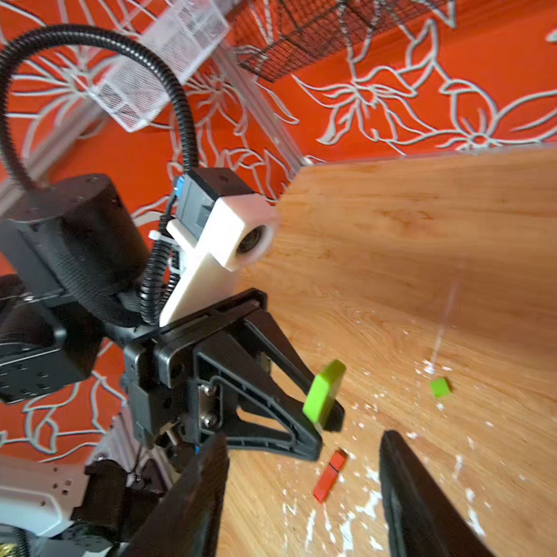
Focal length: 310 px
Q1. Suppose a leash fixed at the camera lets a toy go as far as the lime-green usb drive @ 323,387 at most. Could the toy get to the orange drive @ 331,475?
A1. No

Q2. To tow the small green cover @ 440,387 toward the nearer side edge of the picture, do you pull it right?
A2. Yes

